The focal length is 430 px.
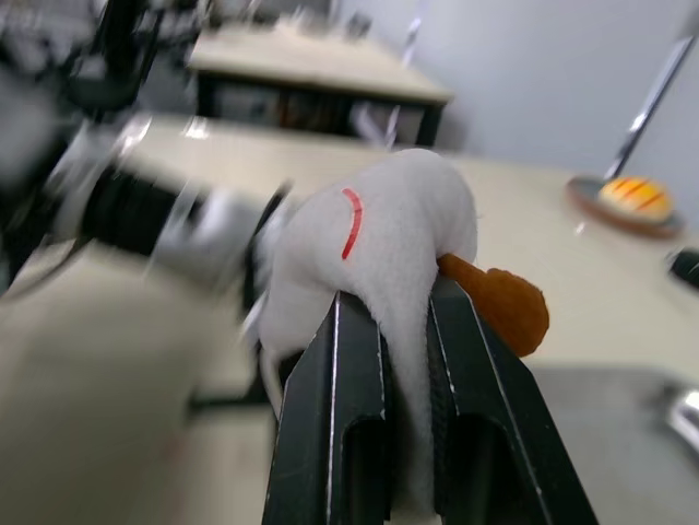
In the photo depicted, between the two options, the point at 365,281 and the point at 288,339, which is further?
the point at 288,339

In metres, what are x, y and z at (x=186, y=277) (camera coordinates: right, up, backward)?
(-0.095, -0.010, -0.249)

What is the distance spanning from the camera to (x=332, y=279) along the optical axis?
0.087 m

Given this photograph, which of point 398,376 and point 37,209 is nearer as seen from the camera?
point 398,376

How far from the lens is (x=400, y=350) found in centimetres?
6.6

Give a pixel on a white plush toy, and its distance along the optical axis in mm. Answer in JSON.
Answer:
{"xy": [382, 220], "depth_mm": 84}

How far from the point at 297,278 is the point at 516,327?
5.3cm

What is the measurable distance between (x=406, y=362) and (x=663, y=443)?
30.8cm

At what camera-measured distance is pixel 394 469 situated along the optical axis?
0.206 feet

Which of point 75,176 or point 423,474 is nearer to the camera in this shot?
point 423,474

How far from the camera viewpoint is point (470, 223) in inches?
4.32

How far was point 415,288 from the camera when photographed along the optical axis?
0.237 ft

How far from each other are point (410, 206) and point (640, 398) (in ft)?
0.978

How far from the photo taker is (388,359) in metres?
0.065

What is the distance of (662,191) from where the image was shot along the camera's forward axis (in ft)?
1.935

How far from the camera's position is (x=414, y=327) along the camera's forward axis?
6.8 centimetres

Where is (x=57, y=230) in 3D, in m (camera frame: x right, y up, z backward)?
(-0.160, 0.016, -0.232)

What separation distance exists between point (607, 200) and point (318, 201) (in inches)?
24.21
